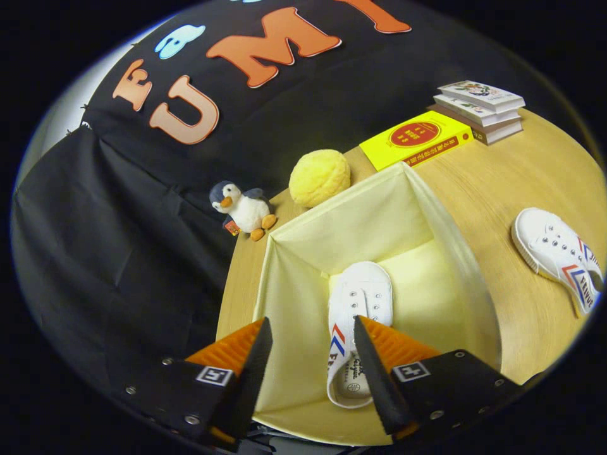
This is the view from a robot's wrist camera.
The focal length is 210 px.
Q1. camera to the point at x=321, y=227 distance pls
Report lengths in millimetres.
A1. The camera is separated from the point at x=321, y=227 by 250mm.

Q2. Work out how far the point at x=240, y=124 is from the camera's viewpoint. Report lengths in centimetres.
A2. In camera coordinates, the point at x=240, y=124 has a depth of 64.9cm.

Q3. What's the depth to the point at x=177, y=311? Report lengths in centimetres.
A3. The point at x=177, y=311 is at a depth of 70.3cm.

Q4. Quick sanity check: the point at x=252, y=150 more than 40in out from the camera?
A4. no

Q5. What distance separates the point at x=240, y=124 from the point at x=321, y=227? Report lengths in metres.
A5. The vector from the point at x=240, y=124 to the point at x=321, y=227 has a length of 0.640m.

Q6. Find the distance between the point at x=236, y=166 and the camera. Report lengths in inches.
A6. From the viewpoint of this photo, the point at x=236, y=166 is 31.6in away.

